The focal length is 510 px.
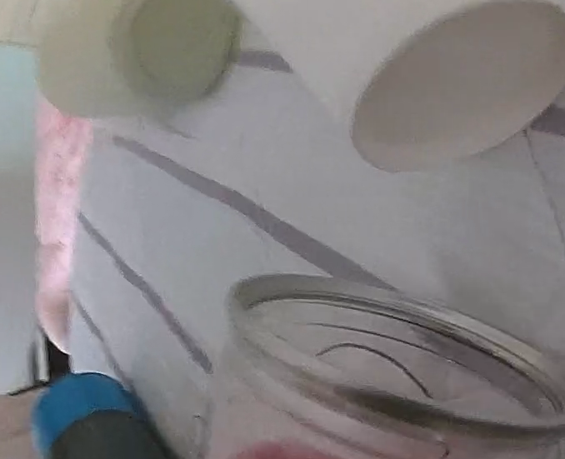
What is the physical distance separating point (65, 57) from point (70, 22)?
0.019 metres

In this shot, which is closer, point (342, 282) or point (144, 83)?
point (342, 282)

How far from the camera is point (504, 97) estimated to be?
0.089m

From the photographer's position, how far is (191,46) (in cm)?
20.5

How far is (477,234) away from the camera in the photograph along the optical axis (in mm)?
112

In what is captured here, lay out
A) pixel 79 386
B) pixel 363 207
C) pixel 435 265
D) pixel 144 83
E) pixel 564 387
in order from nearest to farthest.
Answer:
pixel 564 387 → pixel 435 265 → pixel 363 207 → pixel 144 83 → pixel 79 386

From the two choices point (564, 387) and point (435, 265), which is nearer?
point (564, 387)

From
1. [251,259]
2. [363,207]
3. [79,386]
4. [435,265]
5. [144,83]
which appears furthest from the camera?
[79,386]

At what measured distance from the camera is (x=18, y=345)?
2538mm

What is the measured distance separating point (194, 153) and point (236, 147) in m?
0.036

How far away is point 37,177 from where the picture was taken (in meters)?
1.434

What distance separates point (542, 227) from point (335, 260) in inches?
2.52

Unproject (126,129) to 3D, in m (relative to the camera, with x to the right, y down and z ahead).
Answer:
(-0.098, -0.067, 0.314)

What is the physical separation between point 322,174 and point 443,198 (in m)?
0.047

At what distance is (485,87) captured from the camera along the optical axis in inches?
3.34

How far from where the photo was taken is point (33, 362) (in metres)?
2.366

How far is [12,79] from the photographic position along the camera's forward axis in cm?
280.0

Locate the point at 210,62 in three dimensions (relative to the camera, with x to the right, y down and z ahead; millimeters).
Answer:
(-31, -73, 212)

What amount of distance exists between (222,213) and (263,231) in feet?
0.102

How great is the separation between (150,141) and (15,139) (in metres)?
2.943

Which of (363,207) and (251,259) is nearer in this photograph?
(363,207)

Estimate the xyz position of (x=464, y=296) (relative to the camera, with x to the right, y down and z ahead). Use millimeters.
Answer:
(41, 14, 112)

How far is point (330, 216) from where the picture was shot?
15.3 cm
